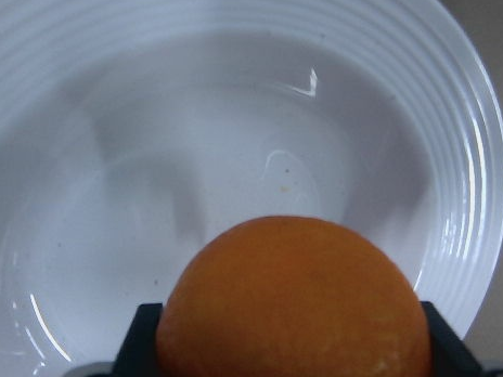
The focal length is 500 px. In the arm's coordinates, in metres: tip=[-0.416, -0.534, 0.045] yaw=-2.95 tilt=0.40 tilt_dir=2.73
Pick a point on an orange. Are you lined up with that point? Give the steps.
Orange: pixel (291, 311)
Spot straight below the gripper: (262, 295)
Offset right in the picture ≈ -0.012 m, after correcting for the viewing angle (in raw pixels, the point is right of the landing spot)
Offset up in the picture ≈ 0.030 m, after correcting for the viewing angle (in raw pixels, the point is below the landing spot)
Picture right, in the arm's axes = (cos(yaw), sin(yaw)) = (cos(-2.95), sin(-2.95)) = (-0.982, -0.190)
Picture up, in the arm's axes = (-sin(yaw), cos(yaw)) = (0.190, -0.982)
Move = offset right * picture right + offset up * picture up = -0.012 * (-0.982, -0.190) + 0.030 * (0.190, -0.982) = (0.017, -0.027) m
Goal = tip + move = (-0.416, -0.534) + (0.017, -0.027) = (-0.399, -0.561) m
Length of the move = sqrt(0.017^2 + (-0.027)^2) = 0.032 m
Lined up (within 0.02 m)? 0.032 >= 0.02, so no
